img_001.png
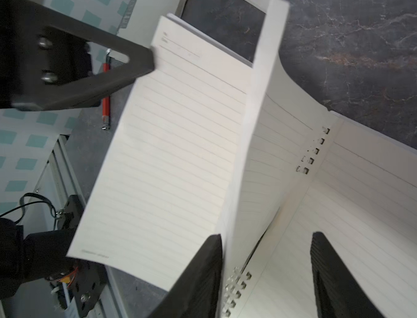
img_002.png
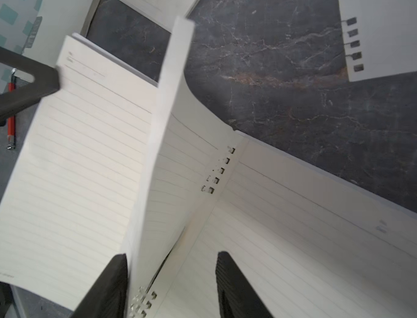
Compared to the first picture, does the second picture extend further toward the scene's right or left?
right

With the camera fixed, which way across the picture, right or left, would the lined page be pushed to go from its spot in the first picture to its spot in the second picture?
left

